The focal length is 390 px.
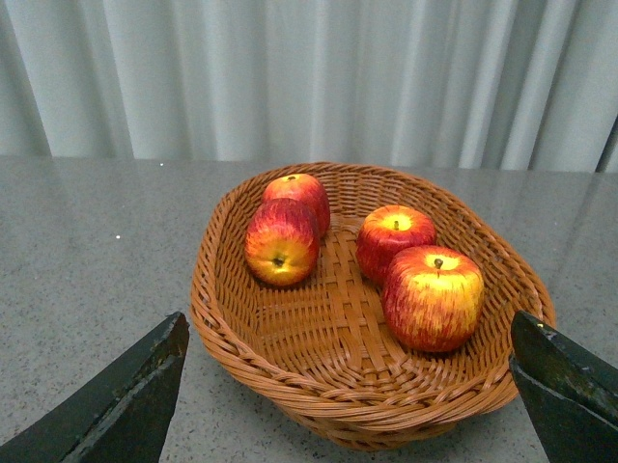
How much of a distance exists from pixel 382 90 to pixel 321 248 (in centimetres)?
36.0

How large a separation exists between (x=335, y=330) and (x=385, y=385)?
5.9 centimetres

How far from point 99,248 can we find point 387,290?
31.7 centimetres

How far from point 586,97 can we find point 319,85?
16.69 inches

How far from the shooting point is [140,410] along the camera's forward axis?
0.247ft

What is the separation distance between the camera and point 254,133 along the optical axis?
2.196 feet

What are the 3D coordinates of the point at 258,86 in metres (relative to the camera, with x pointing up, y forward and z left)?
(0.250, 0.636, 0.083)

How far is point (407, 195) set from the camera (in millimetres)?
430

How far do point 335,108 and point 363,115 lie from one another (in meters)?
0.06

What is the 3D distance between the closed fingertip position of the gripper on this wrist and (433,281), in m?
0.17

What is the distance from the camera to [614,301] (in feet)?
1.16

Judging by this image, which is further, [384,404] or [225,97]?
[225,97]

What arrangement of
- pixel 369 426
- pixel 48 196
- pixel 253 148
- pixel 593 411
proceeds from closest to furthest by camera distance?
pixel 593 411 → pixel 369 426 → pixel 48 196 → pixel 253 148

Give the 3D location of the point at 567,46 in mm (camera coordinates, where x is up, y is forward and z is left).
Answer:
(293, 586, -397)

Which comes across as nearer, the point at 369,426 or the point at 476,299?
the point at 369,426

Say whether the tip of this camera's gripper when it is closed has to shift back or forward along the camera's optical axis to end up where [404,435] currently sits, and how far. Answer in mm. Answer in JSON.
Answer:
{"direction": "forward", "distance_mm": 92}

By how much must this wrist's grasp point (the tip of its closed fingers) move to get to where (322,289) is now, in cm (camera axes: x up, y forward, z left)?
(-2.5, 24.0, -0.3)

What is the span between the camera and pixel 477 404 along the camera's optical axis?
7.04 inches

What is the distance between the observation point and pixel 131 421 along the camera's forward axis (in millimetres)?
72

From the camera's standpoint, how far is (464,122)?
65.1cm

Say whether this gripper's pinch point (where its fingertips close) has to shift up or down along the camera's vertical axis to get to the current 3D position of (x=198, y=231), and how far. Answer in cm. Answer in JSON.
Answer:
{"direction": "up", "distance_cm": 2.7}

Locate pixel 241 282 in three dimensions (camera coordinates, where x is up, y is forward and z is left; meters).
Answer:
(-0.037, 0.317, 0.055)

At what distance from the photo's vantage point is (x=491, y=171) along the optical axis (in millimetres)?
662

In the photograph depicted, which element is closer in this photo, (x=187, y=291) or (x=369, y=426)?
(x=369, y=426)

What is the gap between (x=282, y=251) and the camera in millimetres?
314

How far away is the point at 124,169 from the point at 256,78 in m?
0.27

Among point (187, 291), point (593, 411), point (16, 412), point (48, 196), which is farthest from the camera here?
point (48, 196)
